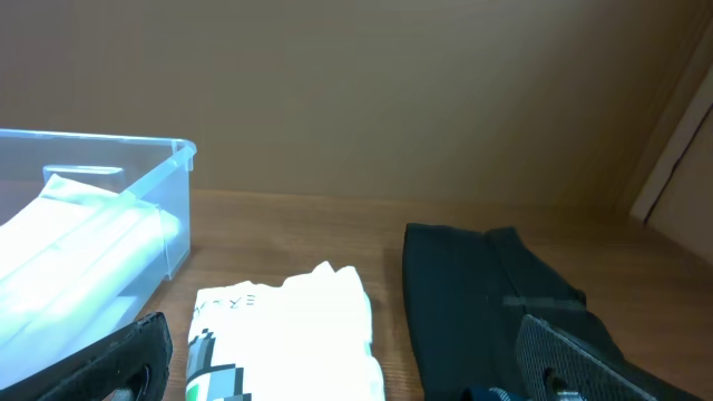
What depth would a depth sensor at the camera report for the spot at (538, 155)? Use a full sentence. The distance between the lens and the spot at (538, 155) is 62.1 centimetres.
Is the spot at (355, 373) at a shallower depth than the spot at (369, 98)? yep
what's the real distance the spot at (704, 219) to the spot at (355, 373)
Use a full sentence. As the crow flies, the spot at (704, 219) to the spot at (355, 373) is 61.9 centimetres.
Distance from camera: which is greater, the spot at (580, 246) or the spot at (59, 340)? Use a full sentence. Seen from the camera, of the spot at (580, 246) and the spot at (59, 340) the further one is the spot at (580, 246).
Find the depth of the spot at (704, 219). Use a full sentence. From the viewpoint of this photo, the spot at (704, 219) is 55.5 centimetres away.
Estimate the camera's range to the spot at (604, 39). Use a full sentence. Seen from the camera, the spot at (604, 39) lies at a depth of 54.4 centimetres.
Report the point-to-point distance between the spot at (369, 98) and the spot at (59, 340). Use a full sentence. The 3D distance between the spot at (369, 98) and the spot at (59, 340) comes to 47.1 centimetres.
